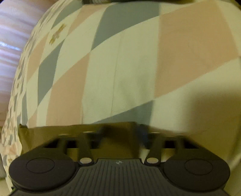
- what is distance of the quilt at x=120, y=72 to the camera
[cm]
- 15.6 cm
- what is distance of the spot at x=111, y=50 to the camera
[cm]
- 16.8 cm
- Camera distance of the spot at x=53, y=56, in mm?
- 269 mm
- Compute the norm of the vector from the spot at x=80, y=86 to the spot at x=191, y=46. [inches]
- 7.5 in
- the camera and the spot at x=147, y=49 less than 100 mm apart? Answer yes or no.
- No
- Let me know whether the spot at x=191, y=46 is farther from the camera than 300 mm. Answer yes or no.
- No
